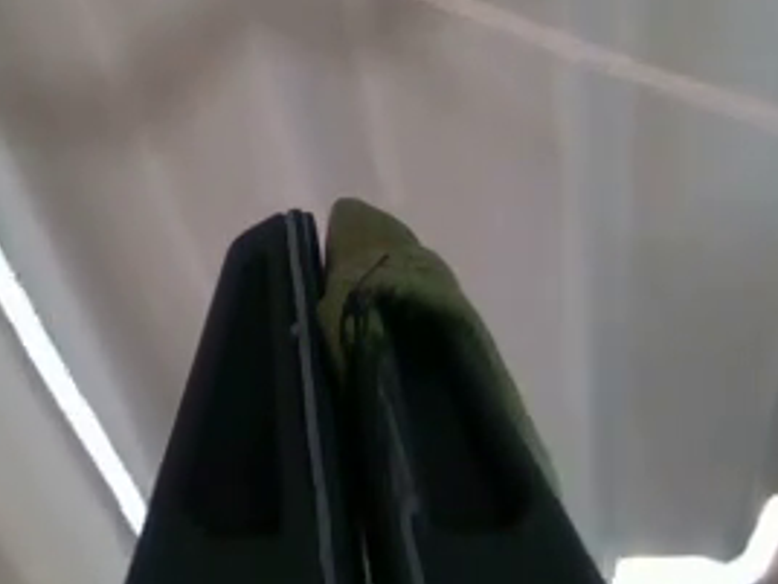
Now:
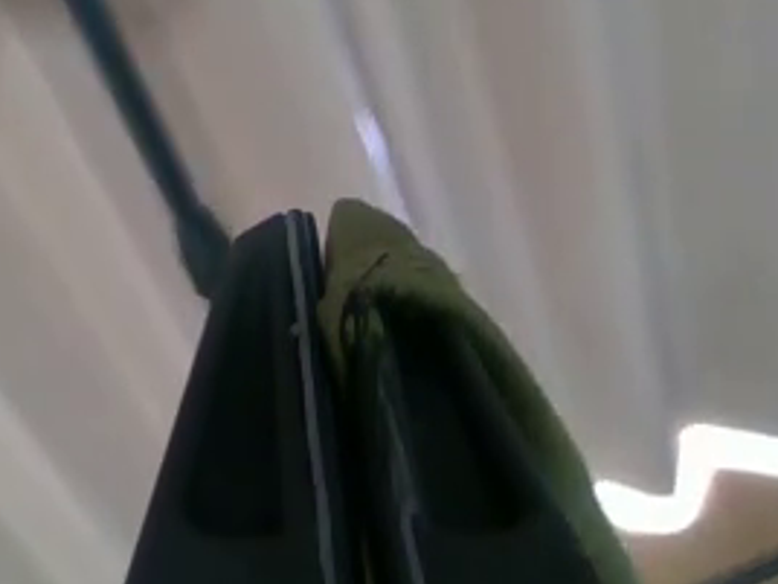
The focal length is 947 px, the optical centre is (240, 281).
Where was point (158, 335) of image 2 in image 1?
out of view
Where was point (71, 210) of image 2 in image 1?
out of view
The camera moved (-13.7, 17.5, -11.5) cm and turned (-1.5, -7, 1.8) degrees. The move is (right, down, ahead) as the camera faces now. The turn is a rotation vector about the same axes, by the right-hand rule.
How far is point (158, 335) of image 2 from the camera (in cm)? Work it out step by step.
Match in image 1: out of view, so can't triangulate
Estimated depth ≈ 83.4 cm
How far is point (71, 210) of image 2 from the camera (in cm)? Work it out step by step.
Match in image 1: out of view, so can't triangulate
Estimated depth ≈ 74.3 cm
